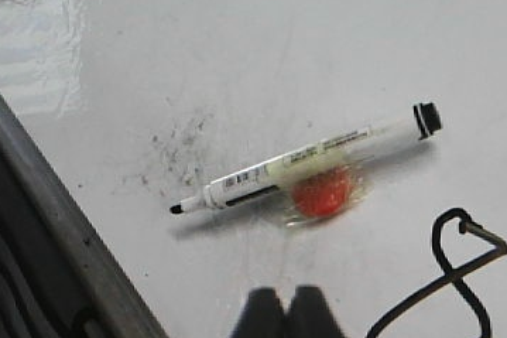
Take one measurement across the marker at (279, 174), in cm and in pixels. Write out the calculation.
Actual size: about 13.6 cm
Edges: (176, 213), (438, 116)
Size in the image = sqrt((438 - 176)^2 + (213 - 116)^2) = 279 px
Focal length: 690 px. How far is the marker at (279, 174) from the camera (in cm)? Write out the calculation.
Depth = focal length * actual size / size in the image = 690 * 13.6 / 279 = 33.6 cm
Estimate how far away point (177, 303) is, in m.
0.334
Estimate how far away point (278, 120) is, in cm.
36.7
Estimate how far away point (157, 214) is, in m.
0.372
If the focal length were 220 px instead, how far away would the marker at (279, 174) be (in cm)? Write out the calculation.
Depth = focal length * actual size / size in the image = 220 * 13.6 / 279 = 10.7 cm
